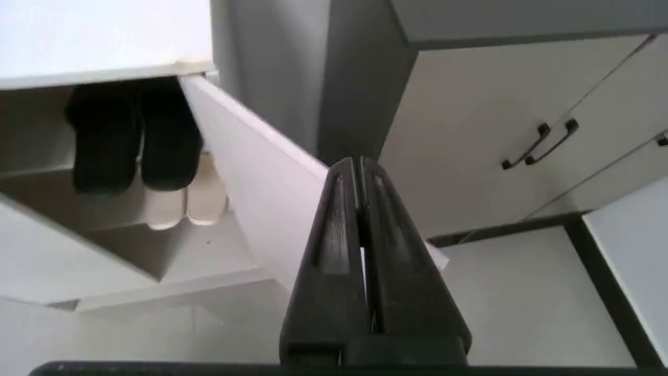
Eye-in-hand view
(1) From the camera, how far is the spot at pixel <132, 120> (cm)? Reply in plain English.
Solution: The distance from the camera to the spot at pixel <132, 120> is 49.5 cm.
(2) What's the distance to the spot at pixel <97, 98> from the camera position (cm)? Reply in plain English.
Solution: Seen from the camera, the spot at pixel <97, 98> lies at a depth of 49.1 cm.
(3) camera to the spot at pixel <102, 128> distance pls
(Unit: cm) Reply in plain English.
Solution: Relative to the camera, the spot at pixel <102, 128> sits at a depth of 48.4 cm.
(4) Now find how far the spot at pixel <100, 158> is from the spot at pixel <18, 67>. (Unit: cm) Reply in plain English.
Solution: Between the spot at pixel <18, 67> and the spot at pixel <100, 158>, the distance is 18.5 cm.
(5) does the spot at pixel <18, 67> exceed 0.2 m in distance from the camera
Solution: Yes
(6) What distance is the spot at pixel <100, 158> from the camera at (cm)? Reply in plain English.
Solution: The spot at pixel <100, 158> sits 46.5 cm from the camera.
